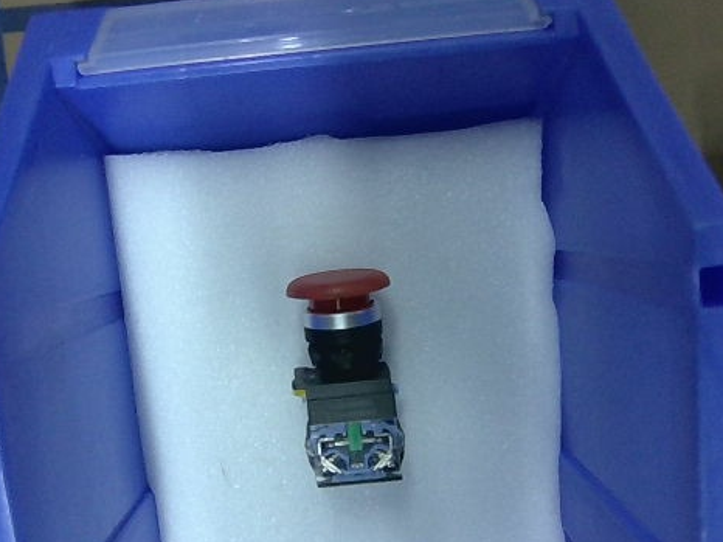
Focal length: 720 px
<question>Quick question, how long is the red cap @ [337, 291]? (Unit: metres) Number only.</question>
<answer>0.035</answer>
